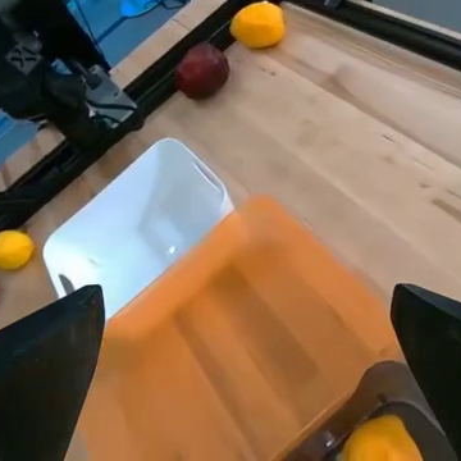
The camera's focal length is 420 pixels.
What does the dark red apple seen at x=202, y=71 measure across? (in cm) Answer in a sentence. The real-world width of the dark red apple seen at x=202, y=71 is close to 6.1 centimetres.
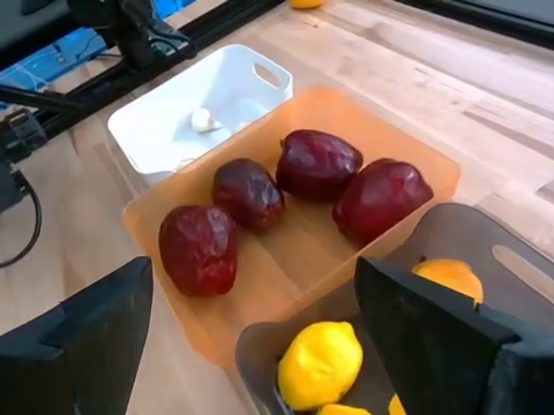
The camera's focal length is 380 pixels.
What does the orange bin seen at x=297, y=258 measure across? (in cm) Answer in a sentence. The real-world width of the orange bin seen at x=297, y=258 is close to 26.2 centimetres.
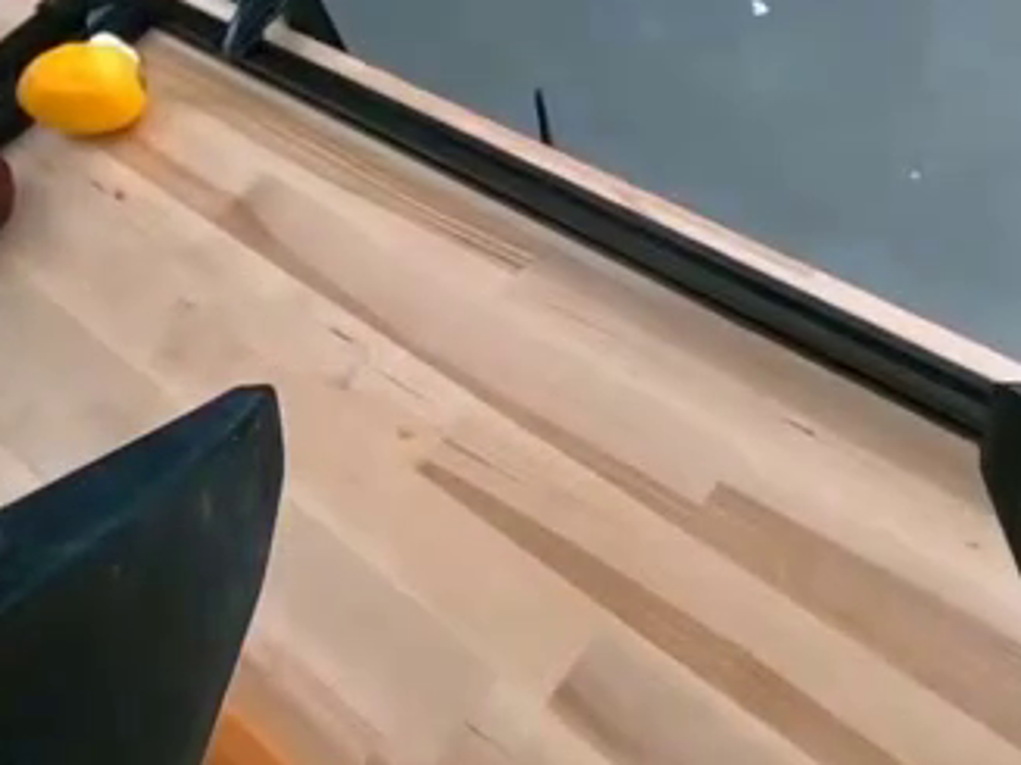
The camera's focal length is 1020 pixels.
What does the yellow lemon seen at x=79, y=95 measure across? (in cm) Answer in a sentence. The real-world width of the yellow lemon seen at x=79, y=95 is close to 7.5 centimetres.
